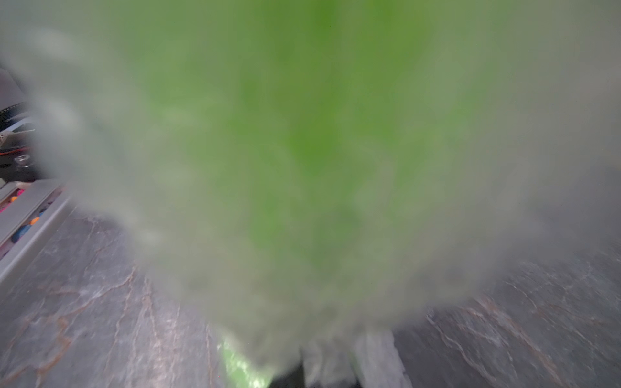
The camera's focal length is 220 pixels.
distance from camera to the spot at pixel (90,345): 11.0 centimeters
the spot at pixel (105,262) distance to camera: 14.4 centimeters
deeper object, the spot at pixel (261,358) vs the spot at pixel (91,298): the spot at pixel (91,298)
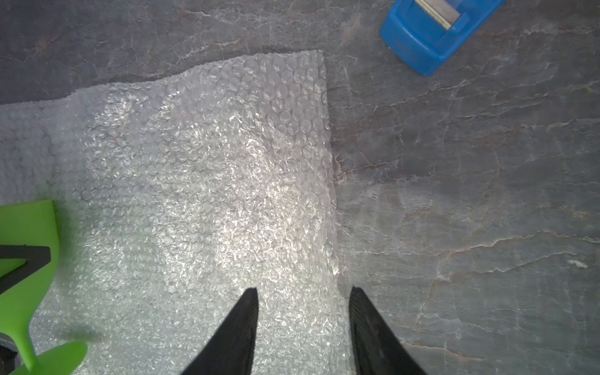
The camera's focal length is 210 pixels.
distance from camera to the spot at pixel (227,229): 20.3 centimeters
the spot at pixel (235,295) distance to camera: 21.0 centimeters
